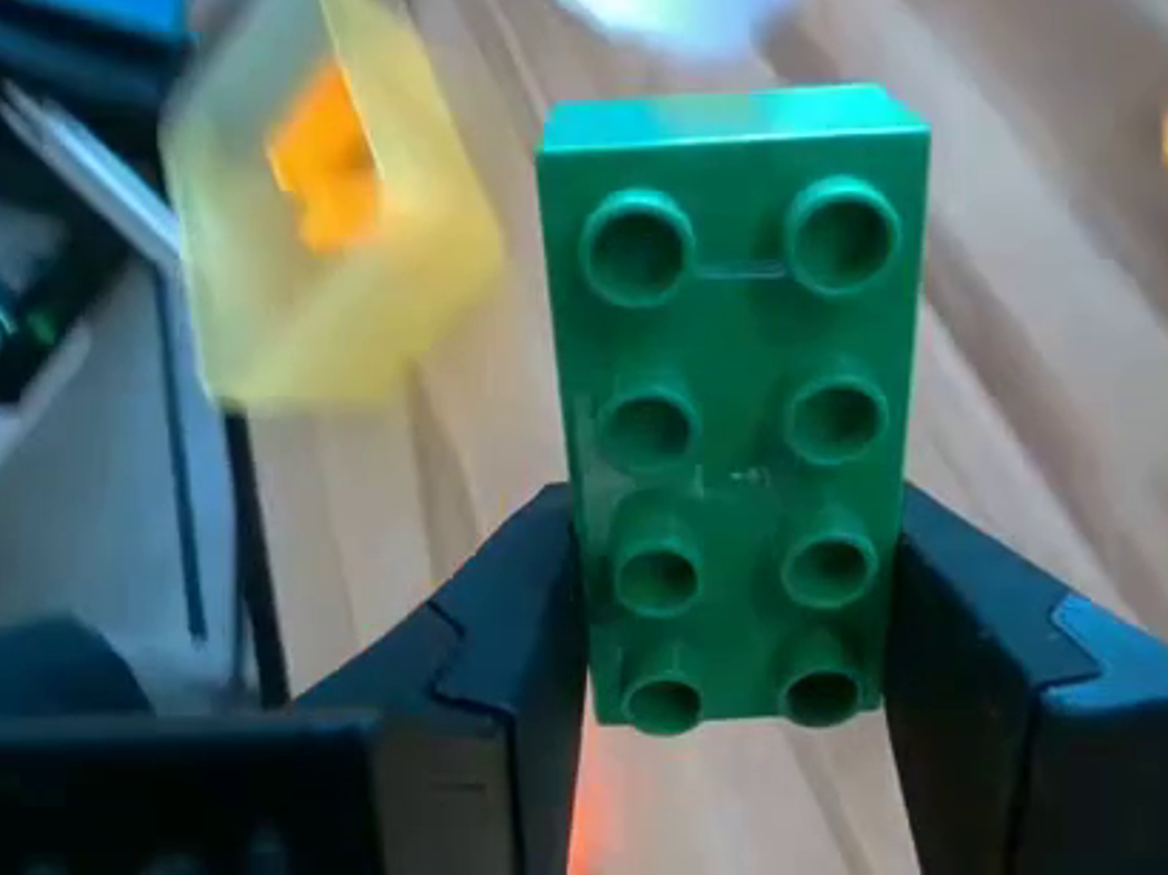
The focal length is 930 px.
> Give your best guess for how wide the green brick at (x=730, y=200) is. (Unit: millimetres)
31 millimetres
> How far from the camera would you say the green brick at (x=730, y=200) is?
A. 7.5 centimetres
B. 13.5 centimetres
A
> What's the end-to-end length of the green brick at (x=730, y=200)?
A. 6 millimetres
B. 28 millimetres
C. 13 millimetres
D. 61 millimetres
D
